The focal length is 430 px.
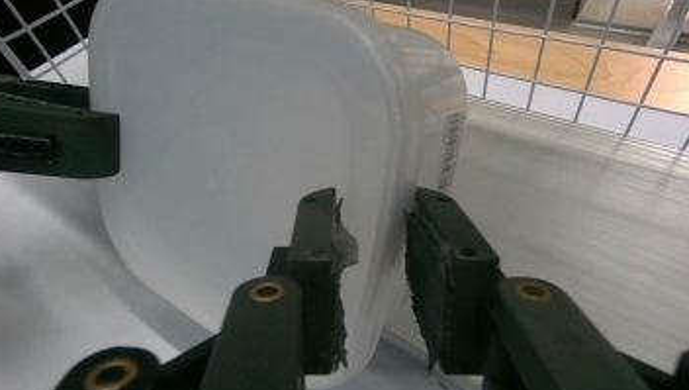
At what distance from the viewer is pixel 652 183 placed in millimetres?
199

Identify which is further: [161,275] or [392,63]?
[161,275]

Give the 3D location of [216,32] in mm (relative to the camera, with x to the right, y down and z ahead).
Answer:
(-36, -46, 121)

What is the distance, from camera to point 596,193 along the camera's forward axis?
200 millimetres

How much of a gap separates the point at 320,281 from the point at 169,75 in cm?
10.4

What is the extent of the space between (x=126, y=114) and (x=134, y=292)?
0.341 feet

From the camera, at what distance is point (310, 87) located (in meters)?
0.105

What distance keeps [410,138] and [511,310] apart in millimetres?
45

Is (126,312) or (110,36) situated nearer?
(110,36)

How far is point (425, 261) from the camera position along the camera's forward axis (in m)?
0.088

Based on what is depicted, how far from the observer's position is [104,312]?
8.47 inches

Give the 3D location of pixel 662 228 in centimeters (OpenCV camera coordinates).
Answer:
(13.7, 1.4, 18.3)

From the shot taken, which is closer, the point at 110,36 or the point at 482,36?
the point at 110,36

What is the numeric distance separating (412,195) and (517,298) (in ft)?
0.139

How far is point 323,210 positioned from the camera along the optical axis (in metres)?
0.092

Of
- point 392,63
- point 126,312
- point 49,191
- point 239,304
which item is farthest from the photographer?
point 49,191

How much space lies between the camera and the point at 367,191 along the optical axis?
10.2cm

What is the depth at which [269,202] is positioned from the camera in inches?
5.21

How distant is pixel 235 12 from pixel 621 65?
0.308 meters

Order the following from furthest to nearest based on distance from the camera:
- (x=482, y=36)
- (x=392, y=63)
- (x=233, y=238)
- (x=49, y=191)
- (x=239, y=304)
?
(x=482, y=36) > (x=49, y=191) > (x=233, y=238) > (x=392, y=63) > (x=239, y=304)

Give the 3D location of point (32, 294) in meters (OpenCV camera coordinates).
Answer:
(-0.172, 0.055, 0.229)

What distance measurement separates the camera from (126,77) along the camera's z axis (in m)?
0.158

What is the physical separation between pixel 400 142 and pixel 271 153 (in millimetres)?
44
